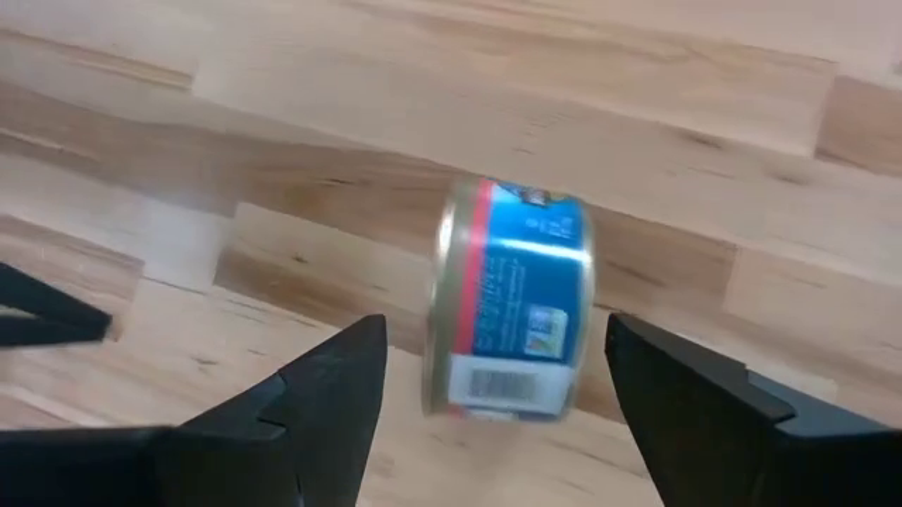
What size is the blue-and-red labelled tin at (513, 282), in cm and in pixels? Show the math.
Actual span: about 6.8 cm
Edges: (500, 417), (523, 186)
Span in the image = sqrt((523 - 500)^2 + (417 - 186)^2) = 232 px
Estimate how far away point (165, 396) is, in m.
0.225
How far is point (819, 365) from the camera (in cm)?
18.5
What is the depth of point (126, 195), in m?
0.241
